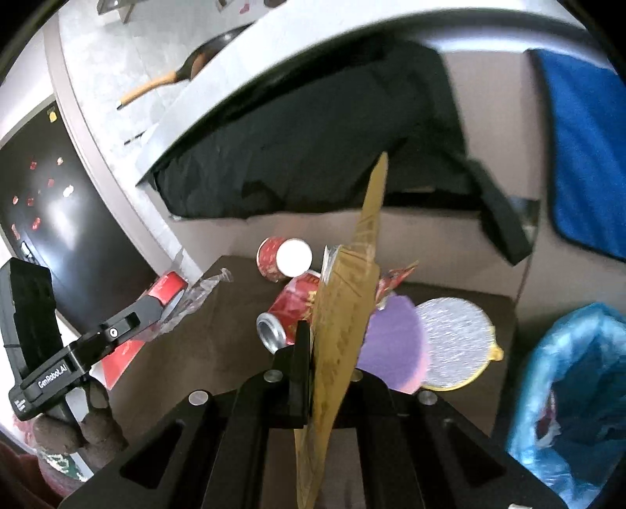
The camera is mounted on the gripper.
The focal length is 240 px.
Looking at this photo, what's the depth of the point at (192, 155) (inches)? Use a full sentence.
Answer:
From the lens, the point at (192, 155) is about 13.9 in away.
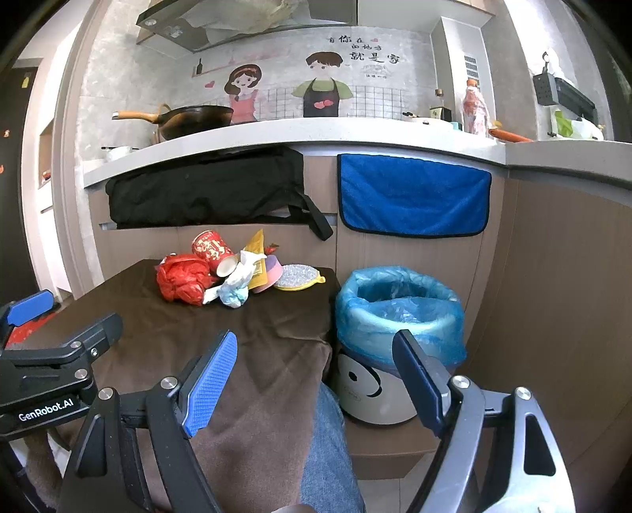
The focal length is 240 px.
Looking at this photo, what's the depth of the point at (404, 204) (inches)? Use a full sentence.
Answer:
From the lens, the point at (404, 204) is about 18.8 in away.
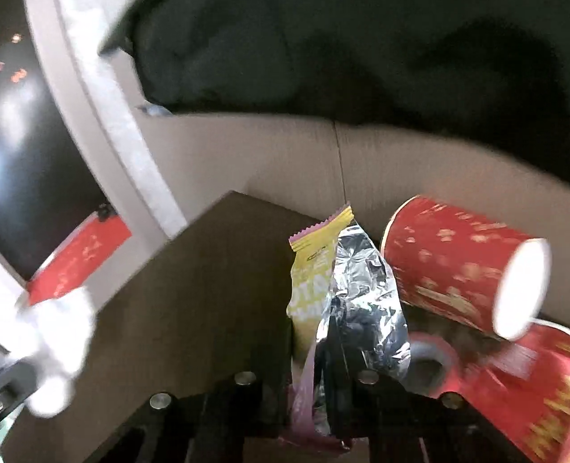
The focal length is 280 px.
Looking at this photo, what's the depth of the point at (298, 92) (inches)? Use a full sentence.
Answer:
From the lens, the point at (298, 92) is about 6.5 in away.
